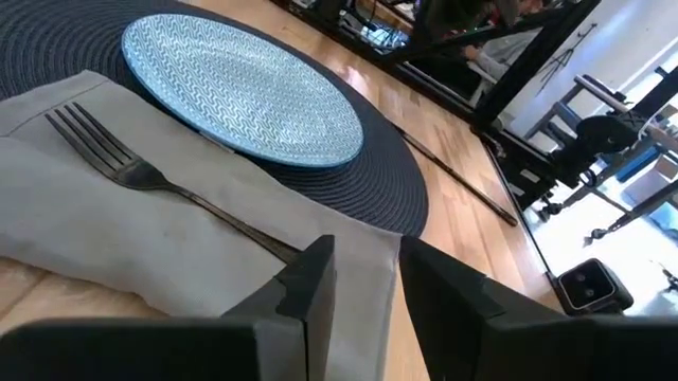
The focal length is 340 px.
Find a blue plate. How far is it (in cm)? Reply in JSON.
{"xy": [238, 90], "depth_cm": 30.1}
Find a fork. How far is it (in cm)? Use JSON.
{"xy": [159, 181], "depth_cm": 19.3}
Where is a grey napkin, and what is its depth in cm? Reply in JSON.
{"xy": [126, 229], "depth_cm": 16.4}
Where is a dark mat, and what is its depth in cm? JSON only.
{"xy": [360, 181], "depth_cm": 31.0}
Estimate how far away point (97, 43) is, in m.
0.262
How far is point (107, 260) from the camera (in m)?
0.151
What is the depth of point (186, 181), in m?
0.201
